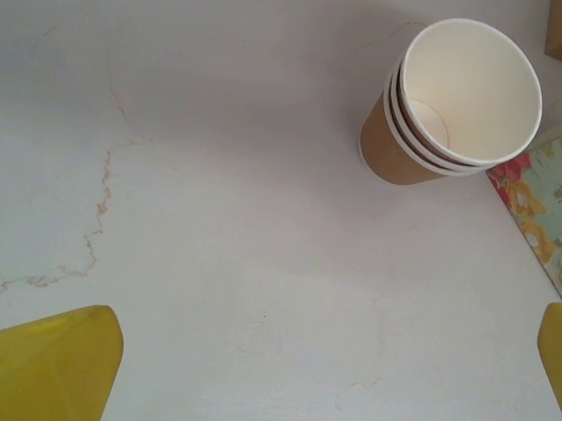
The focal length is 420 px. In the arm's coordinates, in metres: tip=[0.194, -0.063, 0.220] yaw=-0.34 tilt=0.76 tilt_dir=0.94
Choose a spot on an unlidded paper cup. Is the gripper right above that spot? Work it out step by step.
Unlidded paper cup: at (472, 94)
Where the gripper would land: (252, 300)
Gap right in the picture ≈ 0.140 m
Gap up in the picture ≈ 0.135 m
Picture right, in the arm's axes = (cos(yaw), sin(yaw)) = (cos(-0.34), sin(-0.34)) = (0.943, -0.333)
Picture up, in the arm's axes = (-sin(yaw), cos(yaw)) = (0.333, 0.943)
Move = gap right * picture right + gap up * picture up = 0.140 * (0.943, -0.333) + 0.135 * (0.333, 0.943) = (0.177, 0.081) m
Target = tip + move = (0.194, -0.063) + (0.177, 0.081) = (0.371, 0.018) m
Length of the move = sqrt(0.177^2 + 0.081^2) = 0.195 m
Lined up (within 0.02 m)? 0.195 >= 0.02, so no
